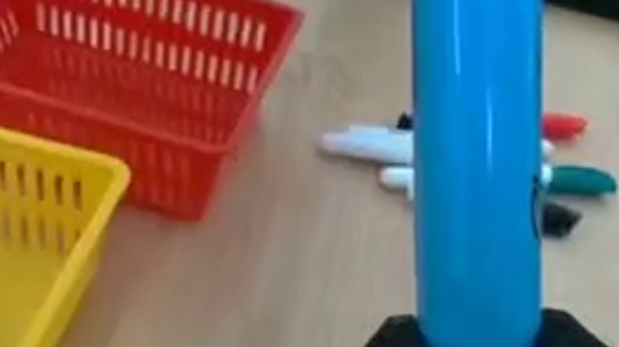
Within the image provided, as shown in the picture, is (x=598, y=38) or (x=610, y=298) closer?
(x=610, y=298)

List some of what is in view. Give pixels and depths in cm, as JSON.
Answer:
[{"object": "marker", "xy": [476, 116], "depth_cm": 8.9}]

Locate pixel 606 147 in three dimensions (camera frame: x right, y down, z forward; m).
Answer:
(0.172, -0.015, 0.429)

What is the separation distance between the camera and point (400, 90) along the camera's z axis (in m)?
0.437

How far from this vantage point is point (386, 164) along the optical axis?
388 millimetres

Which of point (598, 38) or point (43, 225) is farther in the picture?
point (598, 38)

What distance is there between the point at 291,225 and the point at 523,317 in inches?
10.24

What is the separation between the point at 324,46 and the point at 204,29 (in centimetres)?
8.9

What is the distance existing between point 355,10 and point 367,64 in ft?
0.187

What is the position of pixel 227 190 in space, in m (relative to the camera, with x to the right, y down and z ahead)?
(-0.036, 0.008, 0.360)

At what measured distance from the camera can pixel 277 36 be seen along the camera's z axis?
14.91 inches

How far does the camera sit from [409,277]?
33.7 centimetres

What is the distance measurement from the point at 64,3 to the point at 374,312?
0.727ft

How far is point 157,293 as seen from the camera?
0.313m

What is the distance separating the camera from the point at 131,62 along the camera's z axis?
0.408 m

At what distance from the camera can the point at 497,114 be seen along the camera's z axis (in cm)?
8.9

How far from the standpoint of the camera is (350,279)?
1.088ft
